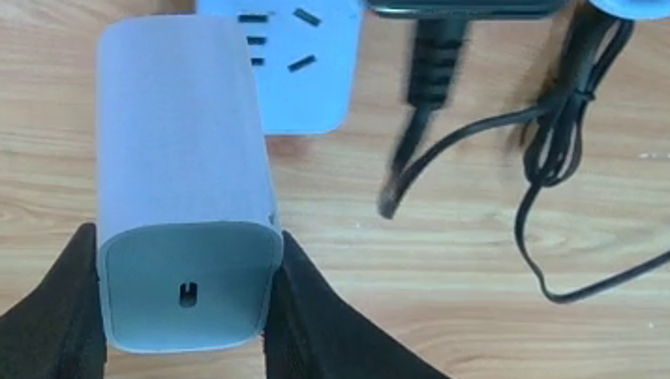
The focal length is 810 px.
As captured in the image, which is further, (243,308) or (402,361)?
(243,308)

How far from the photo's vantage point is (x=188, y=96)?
0.404 ft

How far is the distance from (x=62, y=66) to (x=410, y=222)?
0.437 ft

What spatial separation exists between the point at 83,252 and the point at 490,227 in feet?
0.68

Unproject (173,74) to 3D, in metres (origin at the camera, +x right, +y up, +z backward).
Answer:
(-0.026, 0.018, -0.125)

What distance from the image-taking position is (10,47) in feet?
0.75

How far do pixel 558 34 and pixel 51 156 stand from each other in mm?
165

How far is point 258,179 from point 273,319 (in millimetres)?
20

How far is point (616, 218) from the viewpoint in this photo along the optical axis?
314mm

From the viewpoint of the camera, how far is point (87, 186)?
26.2 cm

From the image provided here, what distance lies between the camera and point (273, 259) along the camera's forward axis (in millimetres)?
120

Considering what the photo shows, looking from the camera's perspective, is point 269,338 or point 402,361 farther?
point 269,338

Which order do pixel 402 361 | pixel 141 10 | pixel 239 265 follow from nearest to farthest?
pixel 402 361 → pixel 239 265 → pixel 141 10

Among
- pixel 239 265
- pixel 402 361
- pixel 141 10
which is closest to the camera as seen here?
pixel 402 361

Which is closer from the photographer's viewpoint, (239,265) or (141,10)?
(239,265)

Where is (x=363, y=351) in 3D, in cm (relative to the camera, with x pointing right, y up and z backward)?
(0.3, -1.7, -9.1)

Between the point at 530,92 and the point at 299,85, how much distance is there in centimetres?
8.8

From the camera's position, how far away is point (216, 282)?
121 millimetres

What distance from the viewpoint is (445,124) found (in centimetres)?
27.5

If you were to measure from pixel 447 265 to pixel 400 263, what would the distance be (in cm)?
1.8

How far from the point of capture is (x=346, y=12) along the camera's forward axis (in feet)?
0.70

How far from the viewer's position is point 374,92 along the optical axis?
10.34 inches

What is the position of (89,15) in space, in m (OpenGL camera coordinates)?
(-0.072, 0.051, -0.228)
